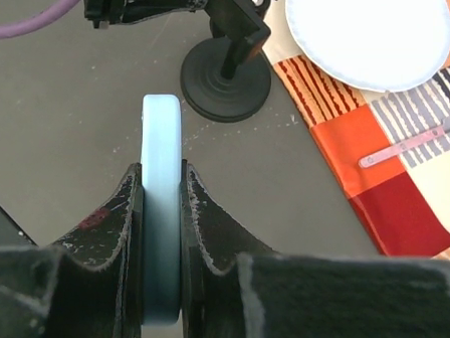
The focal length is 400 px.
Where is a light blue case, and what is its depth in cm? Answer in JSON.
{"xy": [162, 165], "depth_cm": 11.7}
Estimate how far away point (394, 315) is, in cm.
3.1
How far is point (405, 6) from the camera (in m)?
0.507
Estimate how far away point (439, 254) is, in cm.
41.9
